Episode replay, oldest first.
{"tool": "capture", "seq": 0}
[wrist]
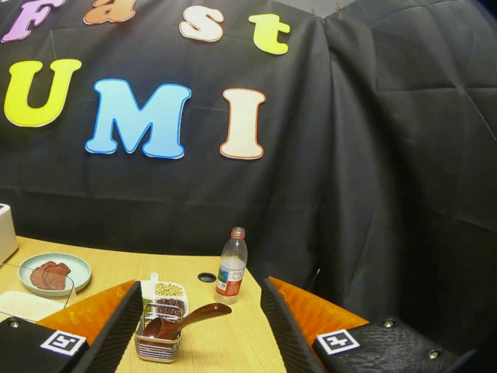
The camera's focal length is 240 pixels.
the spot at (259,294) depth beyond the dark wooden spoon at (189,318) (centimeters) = 29.2
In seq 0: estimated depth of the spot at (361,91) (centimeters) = 81.5
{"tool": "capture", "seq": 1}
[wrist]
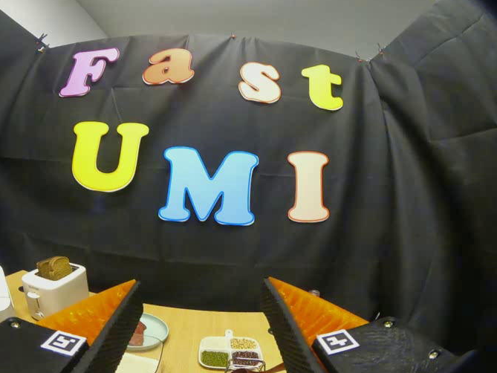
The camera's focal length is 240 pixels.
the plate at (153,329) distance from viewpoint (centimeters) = 54.1
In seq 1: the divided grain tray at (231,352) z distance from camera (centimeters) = 48.9
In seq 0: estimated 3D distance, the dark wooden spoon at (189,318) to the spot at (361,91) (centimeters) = 100.0
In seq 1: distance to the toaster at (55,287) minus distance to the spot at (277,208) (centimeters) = -55.3
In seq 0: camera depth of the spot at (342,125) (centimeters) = 85.3
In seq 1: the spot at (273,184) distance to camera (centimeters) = 97.2
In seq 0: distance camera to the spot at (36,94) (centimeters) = 59.1
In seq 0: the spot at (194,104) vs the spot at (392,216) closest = spot at (392,216)
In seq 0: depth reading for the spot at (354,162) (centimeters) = 80.8
